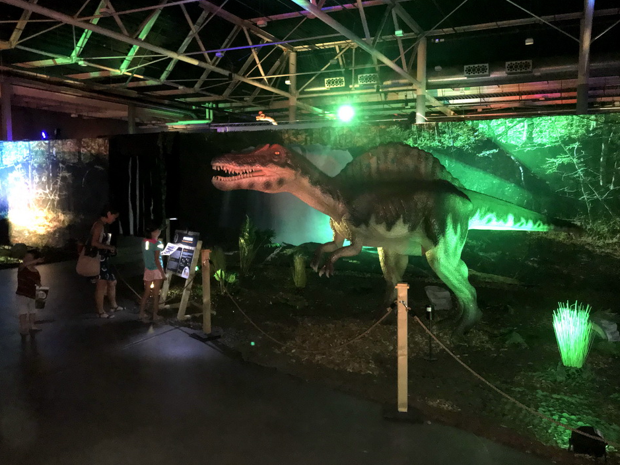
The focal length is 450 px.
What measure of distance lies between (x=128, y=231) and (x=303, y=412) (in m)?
7.81

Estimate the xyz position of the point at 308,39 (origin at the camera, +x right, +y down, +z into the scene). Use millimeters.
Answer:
(-46, -4373, 10206)

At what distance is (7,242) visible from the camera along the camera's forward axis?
37.0 feet

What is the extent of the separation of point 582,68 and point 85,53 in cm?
1014

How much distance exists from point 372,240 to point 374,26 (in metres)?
6.70

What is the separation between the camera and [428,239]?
5.12 meters

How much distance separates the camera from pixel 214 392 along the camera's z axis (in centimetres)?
385

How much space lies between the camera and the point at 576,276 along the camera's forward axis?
6193 mm

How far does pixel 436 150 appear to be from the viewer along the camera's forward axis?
6.91 m

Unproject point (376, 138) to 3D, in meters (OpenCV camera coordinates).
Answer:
(1.08, -1.53, 7.33)

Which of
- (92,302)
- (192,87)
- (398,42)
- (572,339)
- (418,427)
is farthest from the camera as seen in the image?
(192,87)

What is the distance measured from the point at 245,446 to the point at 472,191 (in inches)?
160

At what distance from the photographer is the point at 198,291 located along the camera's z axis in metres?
7.42

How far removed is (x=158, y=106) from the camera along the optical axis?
14.7 m

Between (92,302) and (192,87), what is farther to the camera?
(192,87)

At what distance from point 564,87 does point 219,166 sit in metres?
9.61

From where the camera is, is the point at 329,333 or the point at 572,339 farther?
the point at 329,333

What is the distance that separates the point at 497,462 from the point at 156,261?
4.47 meters

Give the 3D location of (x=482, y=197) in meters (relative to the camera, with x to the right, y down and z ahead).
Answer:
(2.11, -0.43, 5.51)

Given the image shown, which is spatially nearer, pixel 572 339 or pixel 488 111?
pixel 572 339

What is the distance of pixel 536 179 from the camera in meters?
6.28

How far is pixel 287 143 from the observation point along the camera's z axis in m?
8.05

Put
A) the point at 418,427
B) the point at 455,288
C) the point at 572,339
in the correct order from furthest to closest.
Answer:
the point at 455,288, the point at 572,339, the point at 418,427
